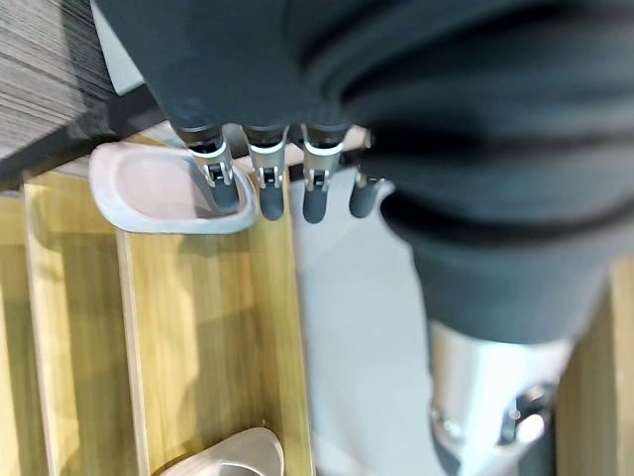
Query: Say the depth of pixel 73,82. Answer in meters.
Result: 0.674
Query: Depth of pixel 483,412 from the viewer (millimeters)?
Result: 62
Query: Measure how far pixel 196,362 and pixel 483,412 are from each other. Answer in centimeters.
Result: 38.3
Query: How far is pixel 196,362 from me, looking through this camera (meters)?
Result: 0.382
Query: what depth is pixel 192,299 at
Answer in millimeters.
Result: 382
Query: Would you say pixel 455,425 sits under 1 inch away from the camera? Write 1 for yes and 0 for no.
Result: 0
